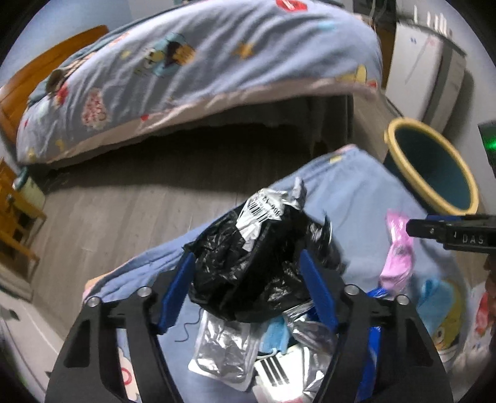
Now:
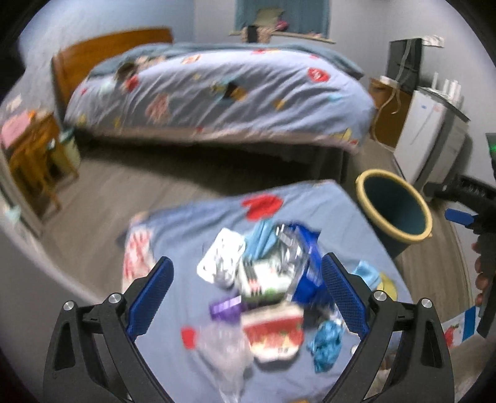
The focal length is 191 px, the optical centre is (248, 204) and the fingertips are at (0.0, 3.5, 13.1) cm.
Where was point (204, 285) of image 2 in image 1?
[208, 387]
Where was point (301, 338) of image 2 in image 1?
out of view
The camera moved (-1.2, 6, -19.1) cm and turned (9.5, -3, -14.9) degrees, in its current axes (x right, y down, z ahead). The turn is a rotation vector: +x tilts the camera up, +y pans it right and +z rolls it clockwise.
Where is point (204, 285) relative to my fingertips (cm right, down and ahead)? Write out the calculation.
In image 1: (208, 387)
Lens distortion: too large to triangulate
Depth ≈ 29.0 cm
Right of the camera ≈ -7.3 cm
Down from the camera ≈ 13.3 cm
From the fingertips = (right, down, depth) − fingertips = (-7.3, 13.3, 29.0) − (0.0, 3.5, 13.1) = (-7.3, 9.8, 15.9) cm
Between the fingers? no
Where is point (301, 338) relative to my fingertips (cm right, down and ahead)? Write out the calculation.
In image 1: out of view, so can't triangulate
Depth ≈ 19.6 cm
Right of the camera ≈ 6.9 cm
Down from the camera ≈ 17.3 cm
From the fingertips = (right, down, depth) − fingertips = (6.9, 17.3, 19.6) − (0.0, 3.5, 13.1) = (6.9, 13.8, 6.5) cm
Between the fingers? no
